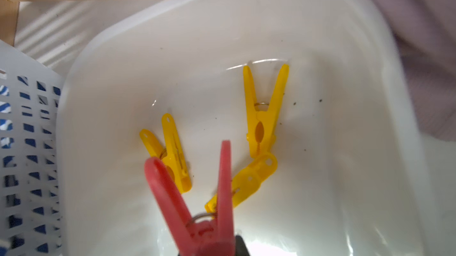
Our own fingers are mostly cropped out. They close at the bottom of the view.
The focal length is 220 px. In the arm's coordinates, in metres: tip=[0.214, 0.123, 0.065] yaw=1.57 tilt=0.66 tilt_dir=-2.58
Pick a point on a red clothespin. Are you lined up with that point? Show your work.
Red clothespin: at (195, 244)
Where the gripper would land, going straight down: (212, 246)
Gap right in the image ≈ 0.004 m
Gap up in the image ≈ 0.011 m
Image right, in the arm's axes = (cos(yaw), sin(yaw)) = (cos(1.57), sin(1.57)) = (0.001, 1.000)
Image up, in the arm's axes = (-sin(yaw), cos(yaw)) = (-1.000, 0.001)
Move = gap right * image right + gap up * image up = 0.004 * (0.001, 1.000) + 0.011 * (-1.000, 0.001) = (-0.011, 0.004) m
Goal = tip + move = (0.214, 0.123) + (-0.011, 0.004) = (0.203, 0.127) m
Length of the move = sqrt((-0.011)^2 + 0.004^2) = 0.012 m
Lined up (within 0.02 m)? 0.012 < 0.02, so yes
